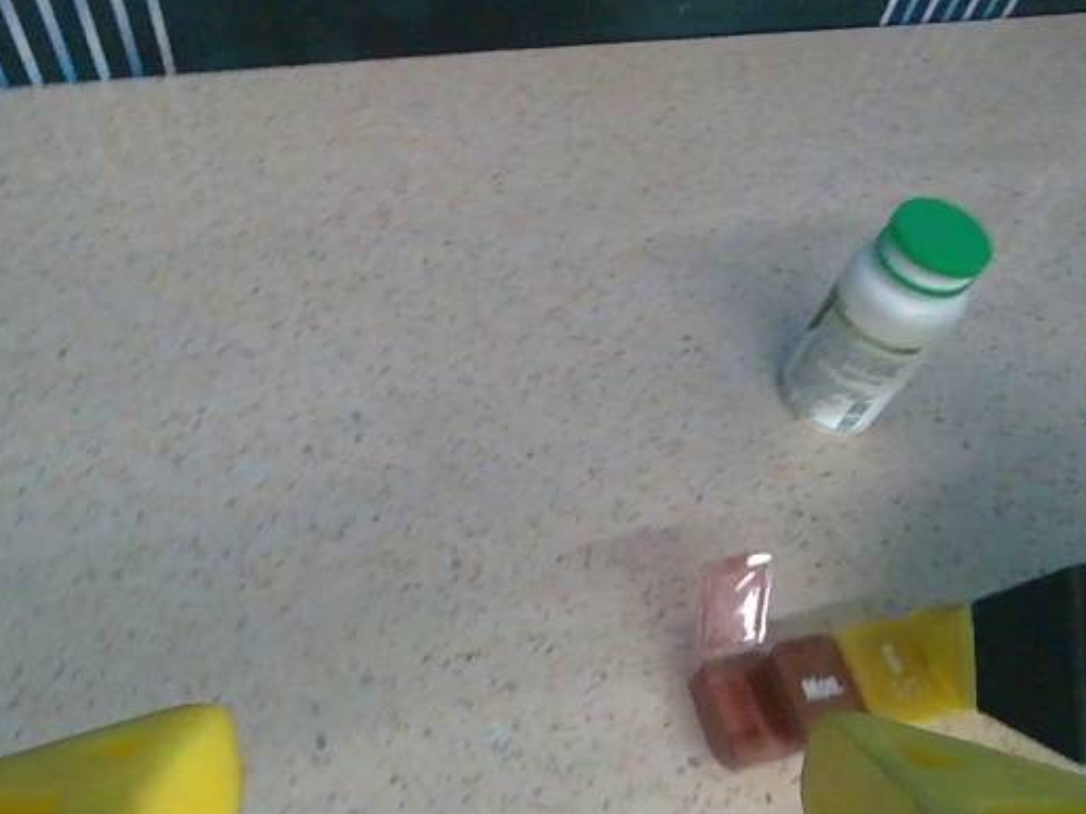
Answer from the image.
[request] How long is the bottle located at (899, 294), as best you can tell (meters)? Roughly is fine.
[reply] My estimate is 0.11 m.
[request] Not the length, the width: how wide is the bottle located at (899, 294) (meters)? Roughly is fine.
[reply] Probably around 0.04 m.
